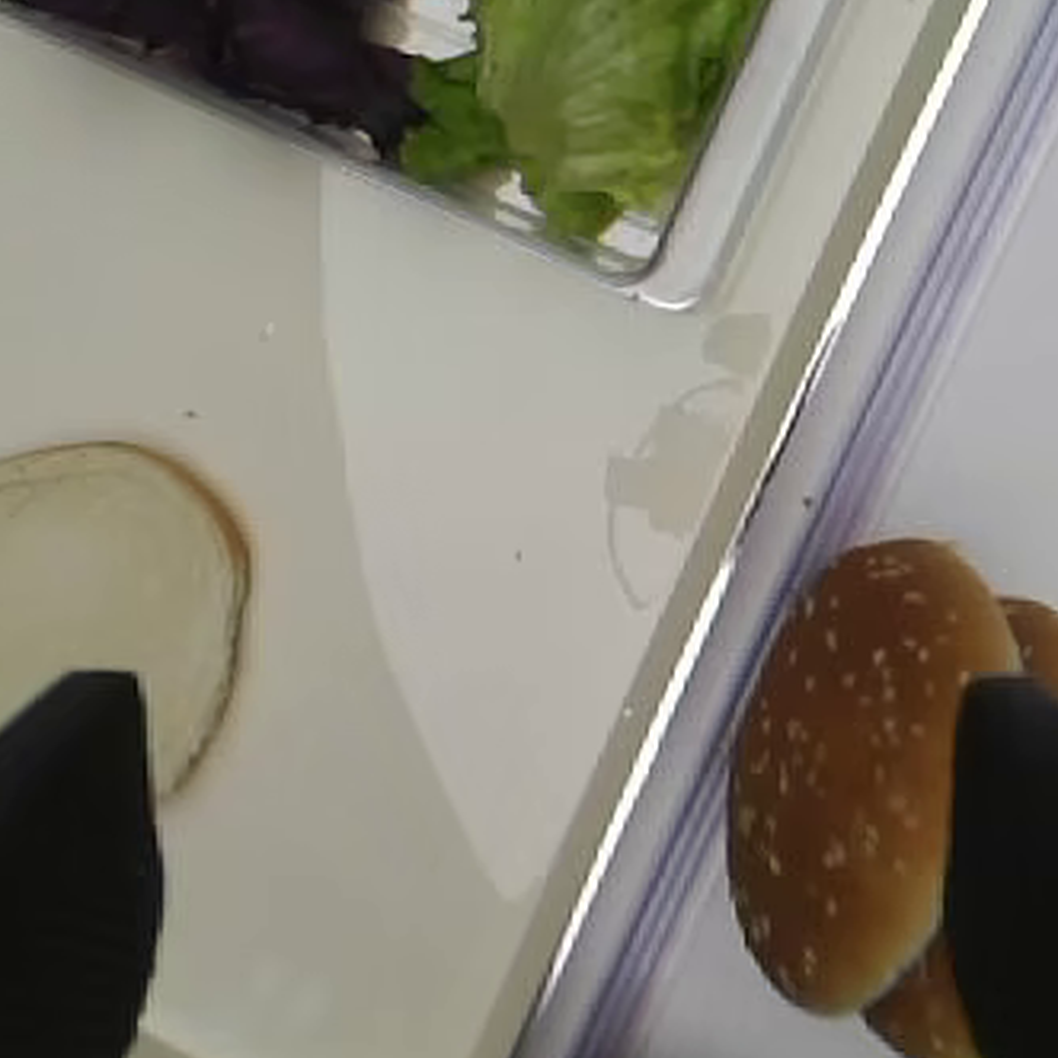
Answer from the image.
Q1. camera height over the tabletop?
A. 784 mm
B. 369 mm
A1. B

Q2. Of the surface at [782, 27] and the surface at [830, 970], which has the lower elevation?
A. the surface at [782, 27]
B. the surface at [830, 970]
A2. A

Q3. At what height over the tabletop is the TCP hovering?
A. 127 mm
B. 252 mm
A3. B

